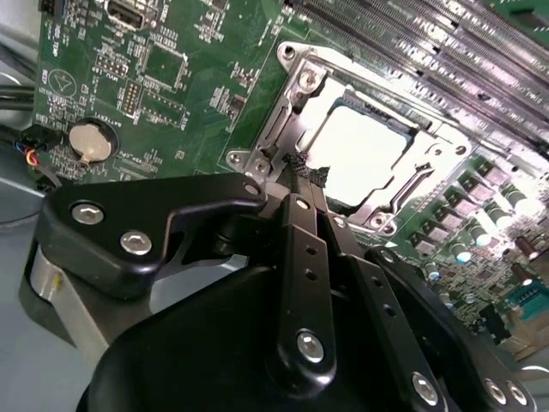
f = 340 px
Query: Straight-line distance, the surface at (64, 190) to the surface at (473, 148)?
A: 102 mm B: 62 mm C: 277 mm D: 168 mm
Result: D
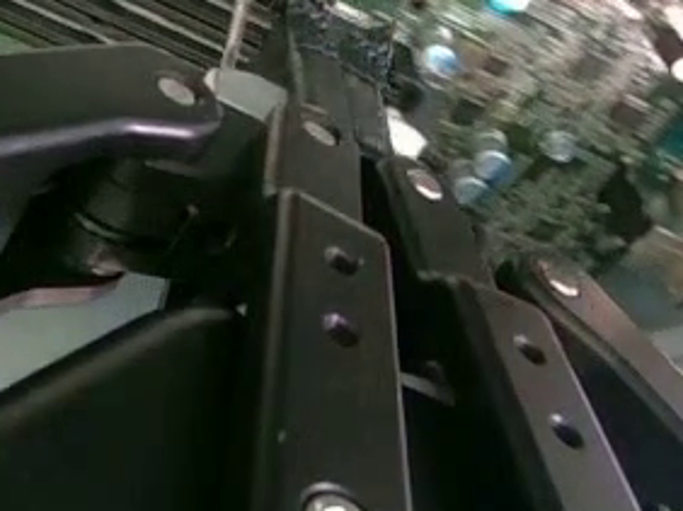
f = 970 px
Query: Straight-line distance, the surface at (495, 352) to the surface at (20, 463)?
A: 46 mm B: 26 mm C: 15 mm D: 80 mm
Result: A
